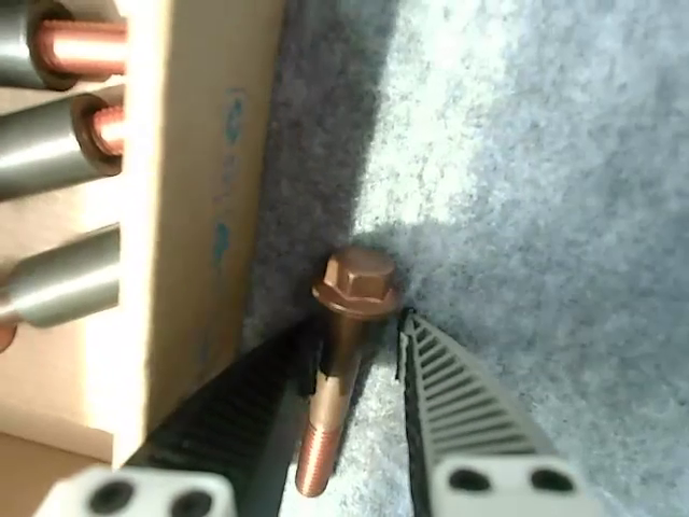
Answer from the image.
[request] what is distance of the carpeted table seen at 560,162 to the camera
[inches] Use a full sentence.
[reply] Looking through the camera, the carpeted table seen at 560,162 is about 3.8 inches away.
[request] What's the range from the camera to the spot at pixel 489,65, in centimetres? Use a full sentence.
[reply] In camera coordinates, the spot at pixel 489,65 has a depth of 9.2 centimetres.
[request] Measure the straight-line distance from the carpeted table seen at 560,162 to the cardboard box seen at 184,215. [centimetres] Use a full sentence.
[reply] The 3D distance between the carpeted table seen at 560,162 and the cardboard box seen at 184,215 comes to 7.2 centimetres.
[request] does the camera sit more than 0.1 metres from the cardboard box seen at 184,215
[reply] No.
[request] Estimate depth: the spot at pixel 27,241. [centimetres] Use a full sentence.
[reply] In this image, the depth of the spot at pixel 27,241 is roughly 11.8 centimetres.
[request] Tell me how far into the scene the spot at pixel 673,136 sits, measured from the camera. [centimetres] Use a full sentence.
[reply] Seen from the camera, the spot at pixel 673,136 lies at a depth of 9.3 centimetres.
